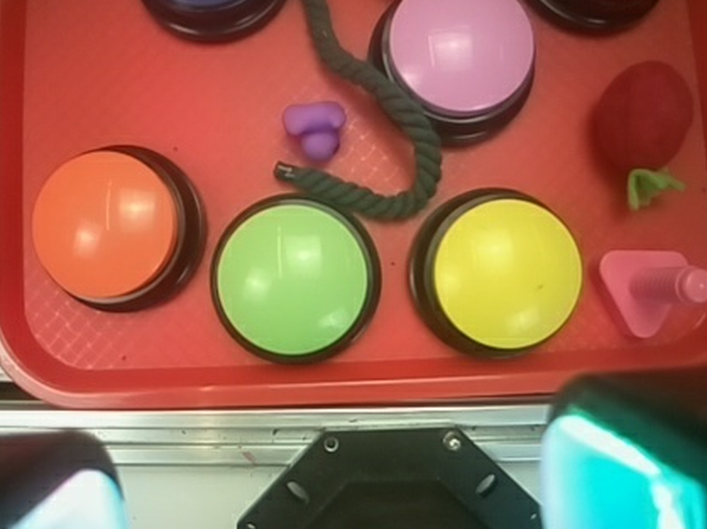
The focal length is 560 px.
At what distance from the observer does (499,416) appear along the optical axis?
0.954ft

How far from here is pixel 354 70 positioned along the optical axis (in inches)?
10.93

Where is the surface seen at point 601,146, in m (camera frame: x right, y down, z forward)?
(0.128, -0.061, 0.287)

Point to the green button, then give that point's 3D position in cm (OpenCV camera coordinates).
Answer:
(295,276), at (-2.7, 0.5, 25.9)

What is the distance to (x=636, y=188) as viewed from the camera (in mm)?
281

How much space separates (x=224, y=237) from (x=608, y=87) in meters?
0.21

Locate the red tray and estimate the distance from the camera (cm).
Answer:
(31, 73), 29.6 cm

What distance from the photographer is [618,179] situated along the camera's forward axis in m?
0.30

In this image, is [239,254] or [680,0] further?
[680,0]

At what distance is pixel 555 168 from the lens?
0.30 m

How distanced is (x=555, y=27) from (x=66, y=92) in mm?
272

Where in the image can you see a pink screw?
(650,291)

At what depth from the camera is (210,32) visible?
294mm

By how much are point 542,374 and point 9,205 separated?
292mm

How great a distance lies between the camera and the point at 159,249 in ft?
0.87

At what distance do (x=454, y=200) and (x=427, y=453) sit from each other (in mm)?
126

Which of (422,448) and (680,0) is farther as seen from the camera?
(680,0)

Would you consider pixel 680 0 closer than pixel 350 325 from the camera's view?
No

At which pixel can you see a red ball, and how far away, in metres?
[641, 112], 0.264 metres

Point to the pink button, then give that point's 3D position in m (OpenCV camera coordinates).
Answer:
(460, 44), at (0.052, -0.106, 0.267)

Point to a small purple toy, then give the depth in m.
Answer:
(318, 127), 0.274 m

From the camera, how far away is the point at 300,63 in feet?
0.99

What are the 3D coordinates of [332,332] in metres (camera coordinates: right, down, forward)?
(-0.010, 0.032, 0.264)
